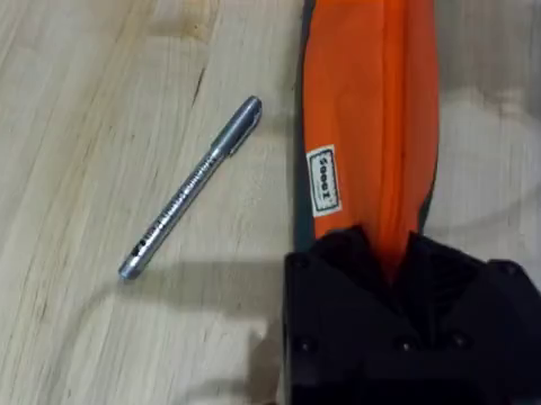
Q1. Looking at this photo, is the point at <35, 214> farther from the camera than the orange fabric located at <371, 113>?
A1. Yes.

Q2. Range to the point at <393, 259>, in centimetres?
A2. 16.9cm.

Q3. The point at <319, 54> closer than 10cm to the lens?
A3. No.

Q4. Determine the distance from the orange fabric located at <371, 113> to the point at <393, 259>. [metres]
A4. 0.066m.

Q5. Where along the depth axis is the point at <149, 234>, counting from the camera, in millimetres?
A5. 252mm.

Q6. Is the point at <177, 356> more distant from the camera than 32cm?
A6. No.

